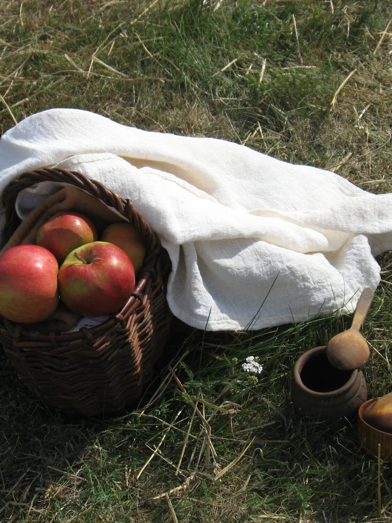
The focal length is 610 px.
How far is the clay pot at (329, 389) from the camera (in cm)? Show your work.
Edges: (325, 346), (325, 421)
Physical size across the line of sight ≈ 25.2 cm
Apparent size = 421 − 346 = 75 px
Depth = focal length × physical size ÷ apparent size = 610 × 25.2 ÷ 75 = 205.0 cm
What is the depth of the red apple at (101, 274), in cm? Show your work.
Edges: (57, 278), (135, 278)
Physical size across the line of sight ≈ 24.0 cm
Apparent size = 135 − 57 = 78 px
Depth = focal length × physical size ÷ apparent size = 610 × 24.0 ÷ 78 = 187.7 cm
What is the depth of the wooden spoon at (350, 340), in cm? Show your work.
Edges: (374, 292), (328, 360)
Physical size across the line of sight ≈ 27.1 cm
Apparent size = √((374 − 328)² + (360 − 292)²) = 82 px
Depth = focal length × physical size ÷ apparent size = 610 × 27.1 ÷ 82 = 201.6 cm
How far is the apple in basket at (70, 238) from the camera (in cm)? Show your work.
Edges: (43, 247), (87, 217)
Physical size across the line of sight ≈ 17.8 cm
Apparent size = √((87 − 43)² + (247 − 217)²) = 53 px
Depth = focal length × physical size ÷ apparent size = 610 × 17.8 ÷ 53 = 204.9 cm
